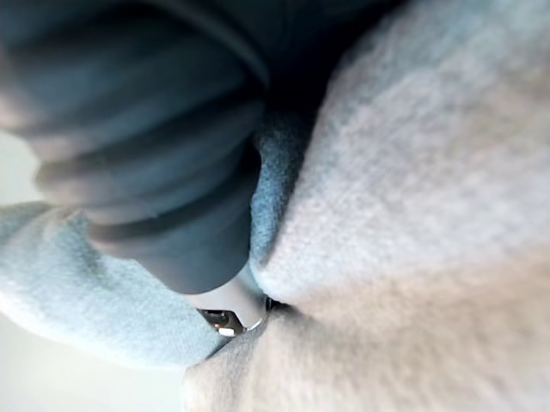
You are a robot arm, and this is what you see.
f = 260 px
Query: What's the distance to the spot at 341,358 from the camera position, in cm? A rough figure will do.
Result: From the viewpoint of this photo, the spot at 341,358 is 7 cm away.
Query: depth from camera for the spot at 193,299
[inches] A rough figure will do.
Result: The camera is separated from the spot at 193,299 by 3 in.
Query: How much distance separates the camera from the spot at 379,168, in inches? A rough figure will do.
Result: The spot at 379,168 sits 3 in from the camera.
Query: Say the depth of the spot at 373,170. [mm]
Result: In this image, the depth of the spot at 373,170 is roughly 70 mm.
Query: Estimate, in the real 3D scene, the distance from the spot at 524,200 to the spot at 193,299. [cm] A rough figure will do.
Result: In the real scene, the spot at 524,200 and the spot at 193,299 are separated by 8 cm, point to point.
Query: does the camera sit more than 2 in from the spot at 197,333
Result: Yes
